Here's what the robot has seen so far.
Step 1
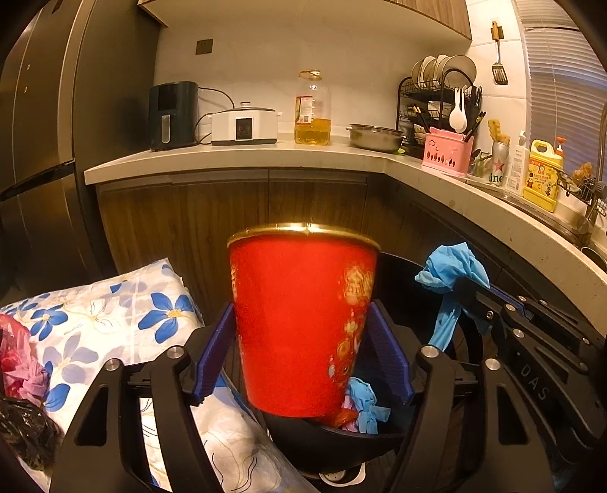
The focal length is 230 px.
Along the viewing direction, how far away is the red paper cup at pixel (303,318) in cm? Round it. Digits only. 9
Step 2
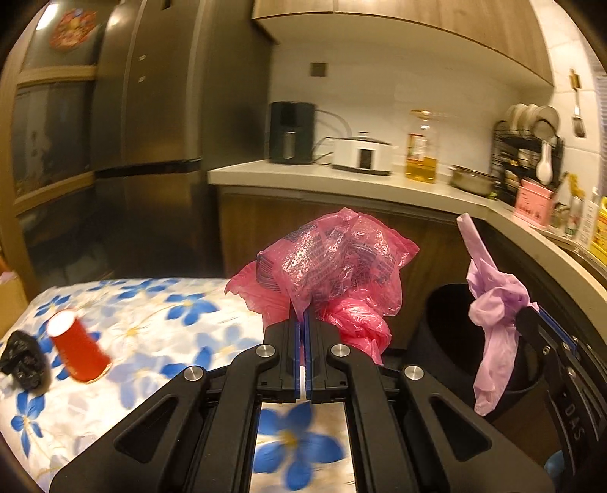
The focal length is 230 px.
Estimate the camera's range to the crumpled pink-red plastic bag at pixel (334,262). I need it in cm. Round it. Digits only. 11
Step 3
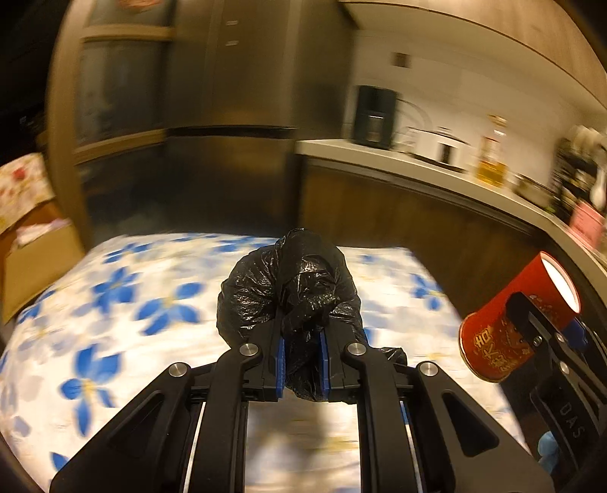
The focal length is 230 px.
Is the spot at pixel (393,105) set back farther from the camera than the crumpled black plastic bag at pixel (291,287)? yes
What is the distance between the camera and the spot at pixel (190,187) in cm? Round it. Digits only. 95
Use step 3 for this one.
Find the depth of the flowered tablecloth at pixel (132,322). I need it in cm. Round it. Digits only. 22
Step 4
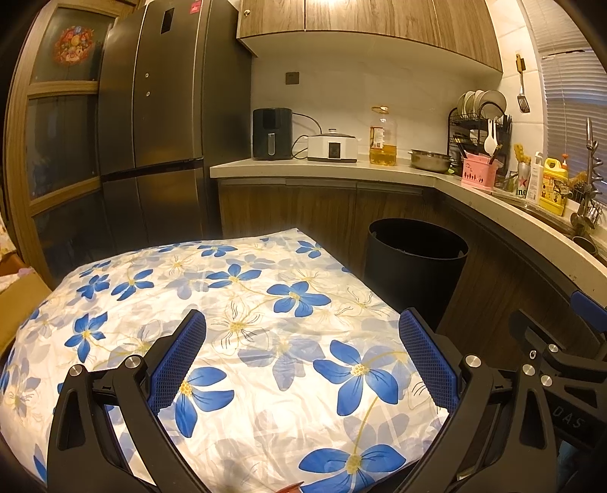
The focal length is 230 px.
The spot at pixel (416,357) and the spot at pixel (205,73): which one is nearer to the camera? spot at pixel (416,357)
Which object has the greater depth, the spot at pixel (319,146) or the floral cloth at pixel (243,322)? spot at pixel (319,146)
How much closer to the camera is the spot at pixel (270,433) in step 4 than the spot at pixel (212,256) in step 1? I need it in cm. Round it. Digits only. 54
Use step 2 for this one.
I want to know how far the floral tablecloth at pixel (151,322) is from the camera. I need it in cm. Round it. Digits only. 29
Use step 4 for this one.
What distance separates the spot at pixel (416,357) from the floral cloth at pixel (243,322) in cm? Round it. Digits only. 26
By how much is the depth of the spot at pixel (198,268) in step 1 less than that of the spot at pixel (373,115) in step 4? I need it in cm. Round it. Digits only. 36
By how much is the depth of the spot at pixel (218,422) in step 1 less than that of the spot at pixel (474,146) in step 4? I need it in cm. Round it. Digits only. 78
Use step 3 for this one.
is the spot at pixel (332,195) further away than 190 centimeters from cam no
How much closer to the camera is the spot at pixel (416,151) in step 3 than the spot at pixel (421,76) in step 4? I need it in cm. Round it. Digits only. 19
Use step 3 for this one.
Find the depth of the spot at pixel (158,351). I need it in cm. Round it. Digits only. 20
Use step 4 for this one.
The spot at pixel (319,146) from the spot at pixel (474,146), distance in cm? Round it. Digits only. 87
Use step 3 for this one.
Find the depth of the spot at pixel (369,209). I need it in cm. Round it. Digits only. 80
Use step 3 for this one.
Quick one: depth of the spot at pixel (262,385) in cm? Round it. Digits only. 6
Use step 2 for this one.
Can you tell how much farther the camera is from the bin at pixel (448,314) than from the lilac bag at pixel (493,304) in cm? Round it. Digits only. 24
